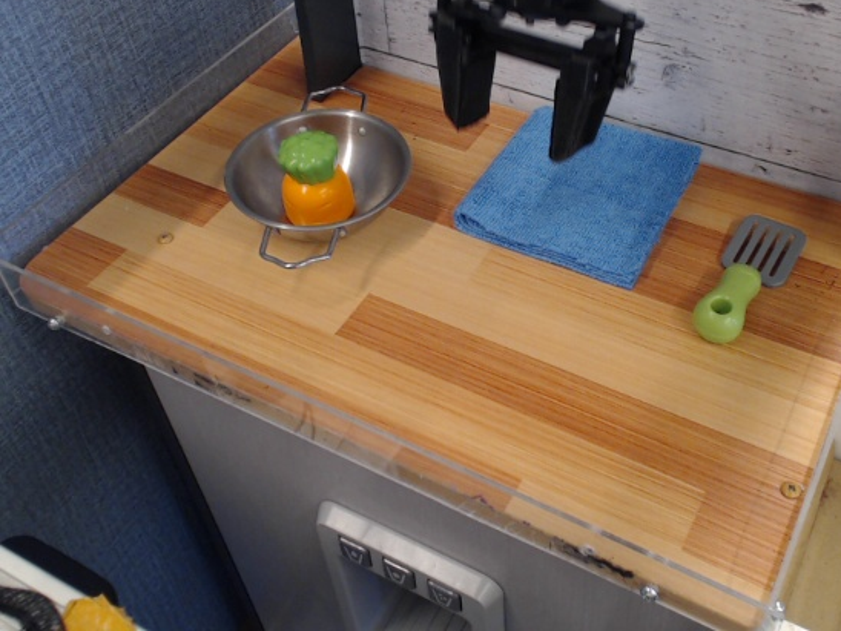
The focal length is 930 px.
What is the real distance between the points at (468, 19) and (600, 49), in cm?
6.9
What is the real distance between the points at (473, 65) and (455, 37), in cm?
2.3
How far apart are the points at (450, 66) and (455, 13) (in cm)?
2.4
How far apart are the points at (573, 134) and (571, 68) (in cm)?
2.9
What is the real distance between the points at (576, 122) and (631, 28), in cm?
4.5
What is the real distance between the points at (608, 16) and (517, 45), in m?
0.04
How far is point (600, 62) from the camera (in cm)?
38.7
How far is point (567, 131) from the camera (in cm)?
40.1
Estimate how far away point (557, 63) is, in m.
0.40
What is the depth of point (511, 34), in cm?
41.0
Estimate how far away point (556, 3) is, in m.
0.39
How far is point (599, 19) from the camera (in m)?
0.38
